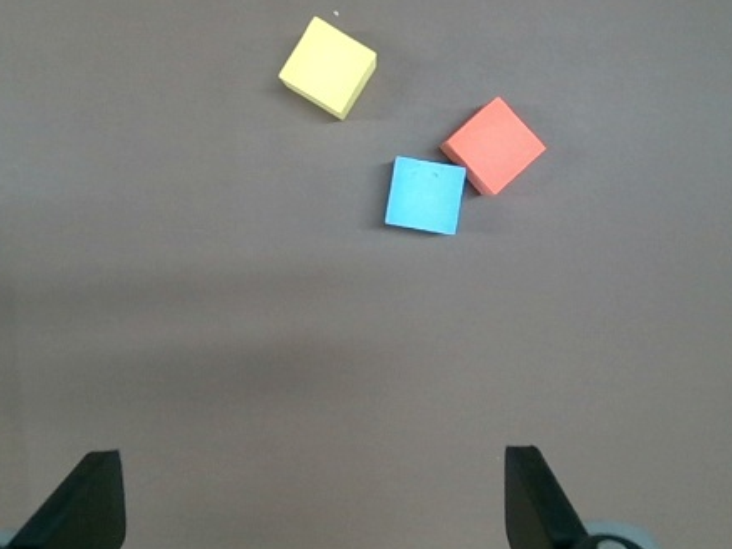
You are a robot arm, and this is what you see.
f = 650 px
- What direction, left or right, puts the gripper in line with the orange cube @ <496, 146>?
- right
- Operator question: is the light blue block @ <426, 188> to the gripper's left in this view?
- no
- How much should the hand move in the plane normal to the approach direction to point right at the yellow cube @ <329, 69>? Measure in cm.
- left 0.9cm, up 14.5cm
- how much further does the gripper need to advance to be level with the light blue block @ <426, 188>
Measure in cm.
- approximately 39.8cm
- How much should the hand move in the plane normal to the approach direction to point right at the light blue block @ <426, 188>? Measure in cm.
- right 7.3cm, up 4.4cm
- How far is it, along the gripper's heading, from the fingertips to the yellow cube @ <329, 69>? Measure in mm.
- approximately 405mm
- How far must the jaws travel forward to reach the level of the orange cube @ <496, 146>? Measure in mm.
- approximately 397mm
